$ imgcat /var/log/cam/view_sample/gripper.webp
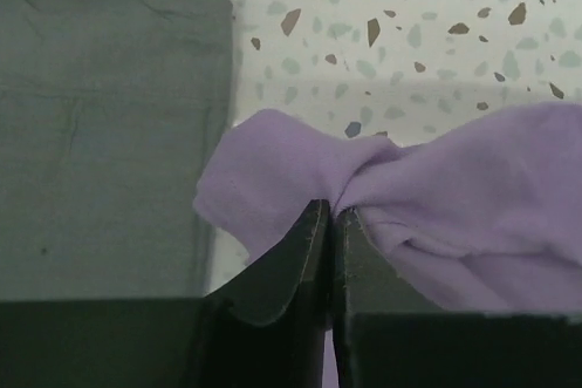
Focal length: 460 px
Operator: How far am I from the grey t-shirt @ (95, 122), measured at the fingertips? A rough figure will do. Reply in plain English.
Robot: That's about 30cm.
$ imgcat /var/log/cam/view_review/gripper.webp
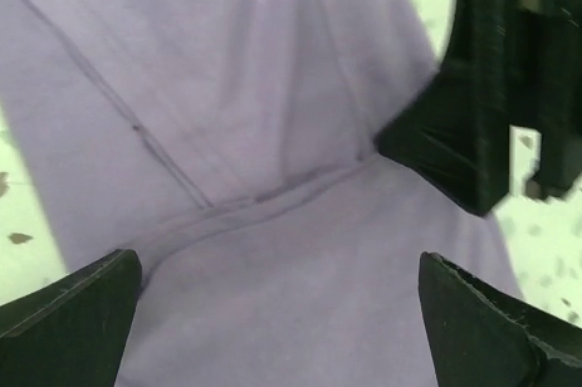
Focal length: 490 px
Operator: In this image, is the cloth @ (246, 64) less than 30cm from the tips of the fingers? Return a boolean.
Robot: True
